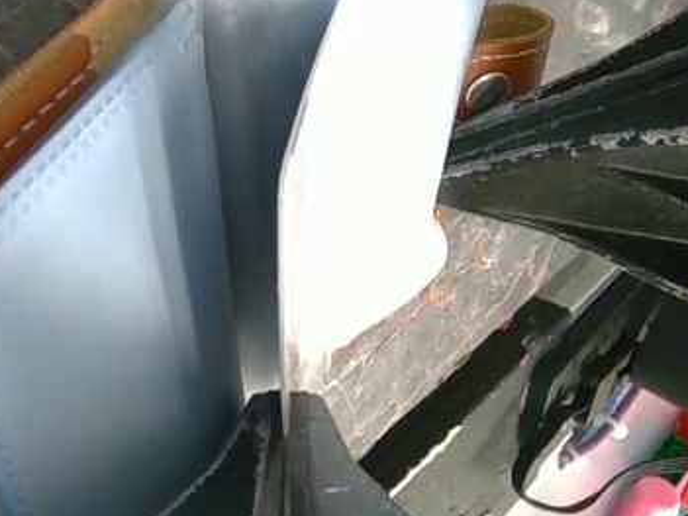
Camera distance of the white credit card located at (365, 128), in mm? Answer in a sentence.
The estimated depth of the white credit card located at (365, 128) from the camera is 161 mm.
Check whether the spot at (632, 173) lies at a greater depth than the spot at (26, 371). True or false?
True.
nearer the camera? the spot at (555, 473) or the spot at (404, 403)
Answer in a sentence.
Between the spot at (555, 473) and the spot at (404, 403), the one more in the foreground is the spot at (404, 403).
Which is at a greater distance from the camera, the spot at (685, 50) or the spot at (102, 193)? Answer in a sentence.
Seen from the camera, of the spot at (685, 50) and the spot at (102, 193) the further one is the spot at (685, 50).
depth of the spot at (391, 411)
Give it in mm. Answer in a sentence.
The camera is separated from the spot at (391, 411) by 243 mm.
